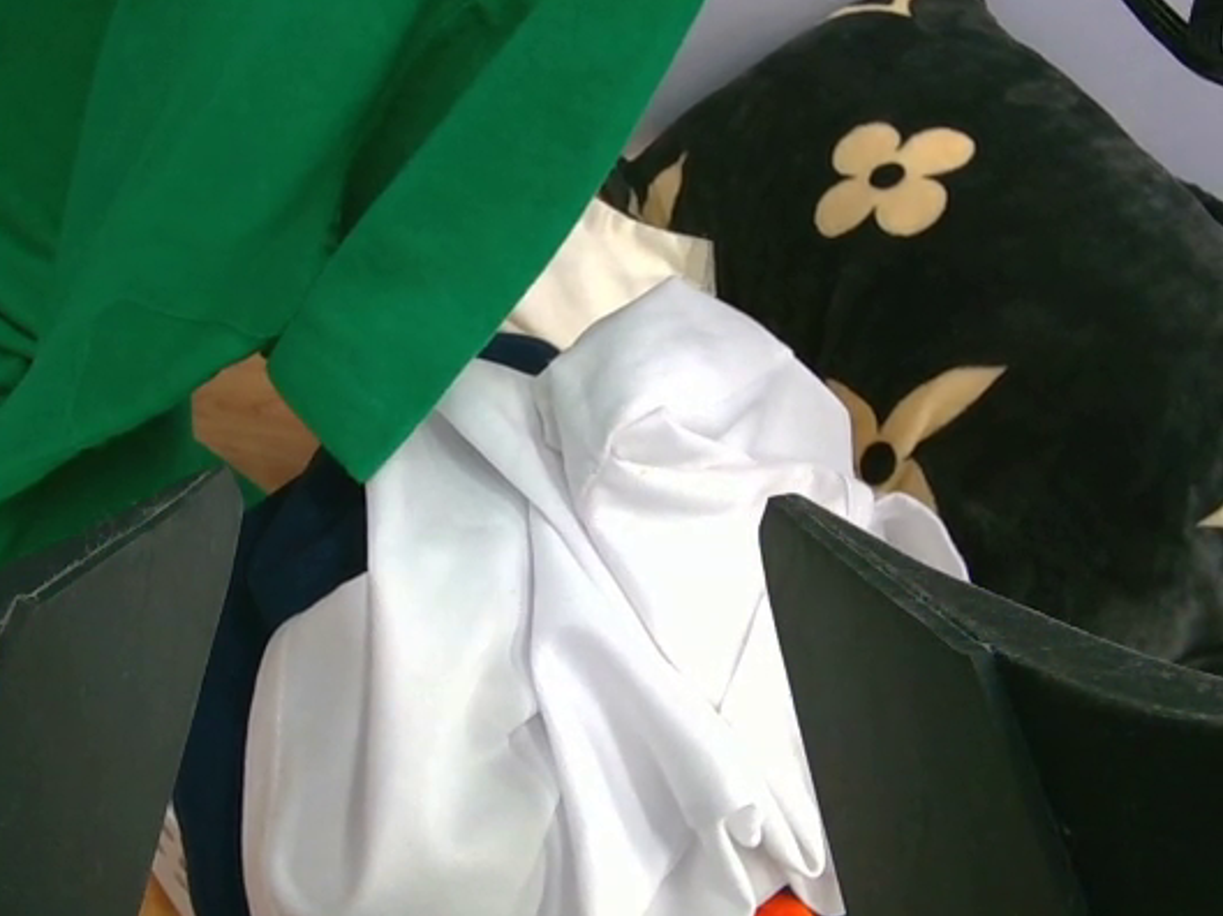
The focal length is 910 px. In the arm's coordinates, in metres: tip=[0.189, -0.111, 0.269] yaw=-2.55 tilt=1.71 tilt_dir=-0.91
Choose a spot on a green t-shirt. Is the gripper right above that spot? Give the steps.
Green t-shirt: at (315, 68)
Where the gripper would land: (250, 796)
Gap right in the image ≈ -0.055 m, after correcting for the viewing angle (in raw pixels, the point is right of the landing spot)
Gap up in the image ≈ 0.136 m
Image right, in the arm's axes = (cos(yaw), sin(yaw)) = (cos(-2.55), sin(-2.55)) = (-0.830, -0.558)
Image up, in the arm's axes = (-sin(yaw), cos(yaw)) = (0.558, -0.830)
Move = gap right × image right + gap up × image up = -0.055 × (-0.830, -0.558) + 0.136 × (0.558, -0.830) = (0.122, -0.082) m
Goal = tip + move = (0.189, -0.111) + (0.122, -0.082) = (0.311, -0.193) m
Distance to move = √(0.122² + (-0.082)²) = 0.147 m
Lined up (within 0.02 m)? 0.147 ≥ 0.02, so no
